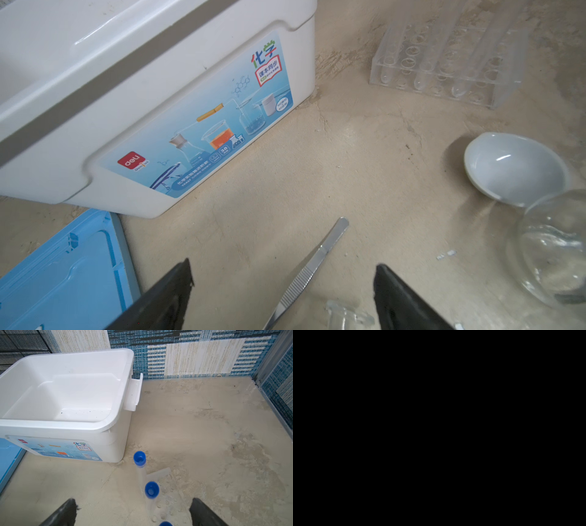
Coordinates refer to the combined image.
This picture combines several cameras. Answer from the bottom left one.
**Question:** I'm trying to aim at the empty bin near [34, 426] — tell me the sideways and up/down shift. (in centimeters) Just the number. Use signs: + is right and down.
**Answer:** -15.2, -1.1

**Question:** Robot self-check: advance 21 centimeters in gripper direction; still short of the empty bin near [34, 426]?
**Answer:** No

